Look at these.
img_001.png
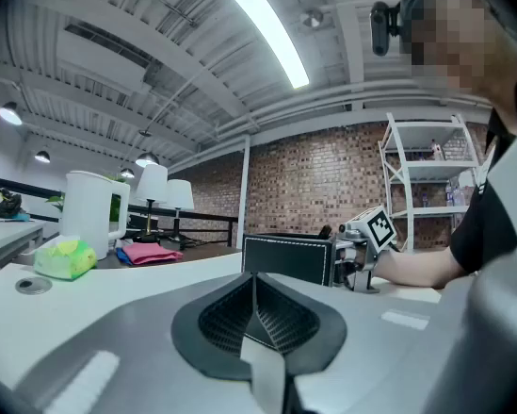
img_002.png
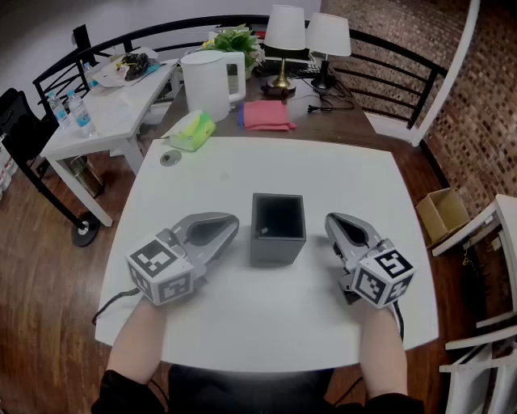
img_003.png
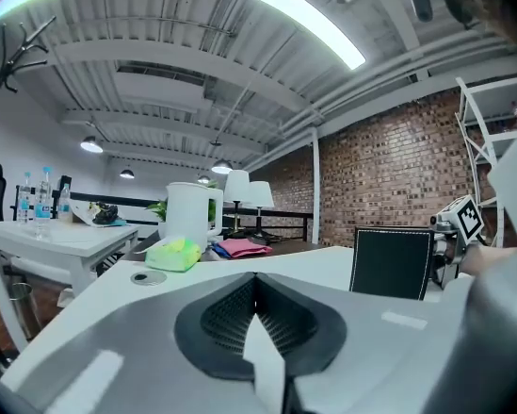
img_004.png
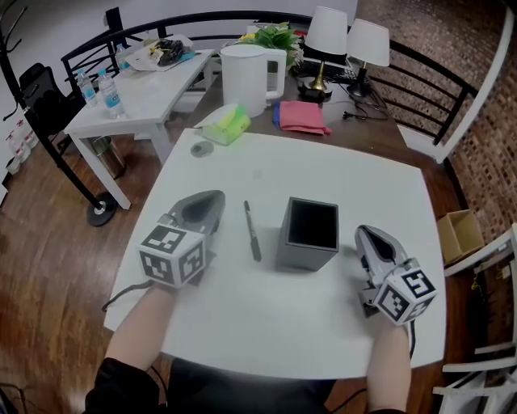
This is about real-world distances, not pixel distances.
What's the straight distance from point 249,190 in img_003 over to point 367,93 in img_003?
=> 214 centimetres
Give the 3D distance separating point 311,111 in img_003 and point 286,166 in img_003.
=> My estimate is 133 centimetres.
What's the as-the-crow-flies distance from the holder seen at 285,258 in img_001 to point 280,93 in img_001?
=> Around 262 centimetres, point to point.
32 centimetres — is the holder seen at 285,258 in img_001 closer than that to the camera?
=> Yes
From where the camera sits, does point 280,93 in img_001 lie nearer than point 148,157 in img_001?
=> Yes
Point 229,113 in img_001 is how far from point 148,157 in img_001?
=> approx 181 centimetres
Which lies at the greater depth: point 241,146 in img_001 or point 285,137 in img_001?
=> My answer is point 241,146 in img_001.
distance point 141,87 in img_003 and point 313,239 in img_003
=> It comes to 372 centimetres.
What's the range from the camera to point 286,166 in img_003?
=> 316 centimetres from the camera.
